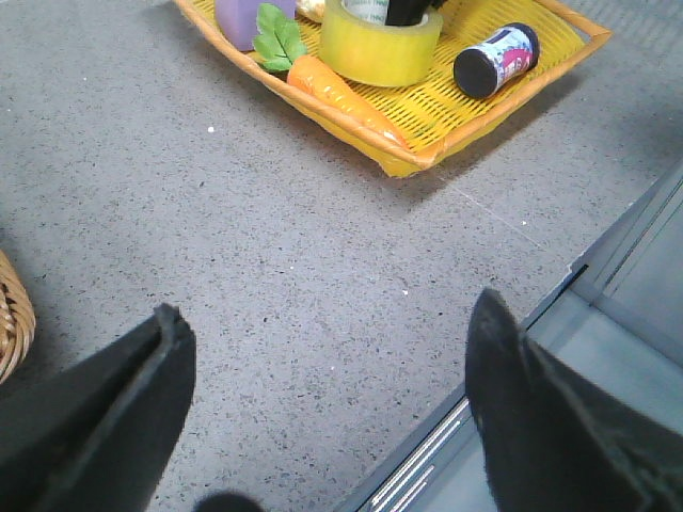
With pixel [356, 433] as zero, what's the depth of pixel [539, 83]?
Answer: Pixel [539, 83] is 12.1 cm farther back.
Which is the closer of the two, pixel [97, 376] or pixel [640, 25]?
Answer: The nearer one is pixel [97, 376].
Please give distance of pixel [156, 389] from pixel [356, 433].
Answer: 22.4 cm
From where this photo was taken, how far away is pixel [550, 140]?
Answer: 47.3 cm.
What's the distance from my viewpoint to pixel [257, 187]?
Answer: Maybe 41.7 cm.
